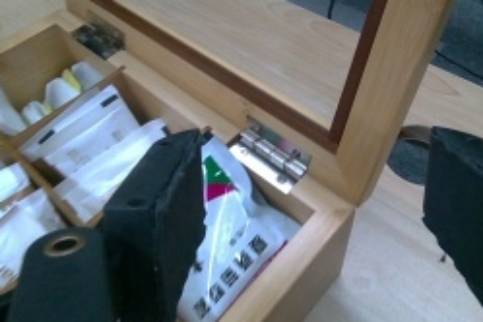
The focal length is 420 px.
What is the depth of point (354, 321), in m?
0.219
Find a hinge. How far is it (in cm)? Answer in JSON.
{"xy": [97, 35], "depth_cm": 25.5}
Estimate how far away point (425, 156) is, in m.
0.285
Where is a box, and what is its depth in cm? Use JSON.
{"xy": [194, 78], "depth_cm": 21.6}
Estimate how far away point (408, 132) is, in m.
0.297
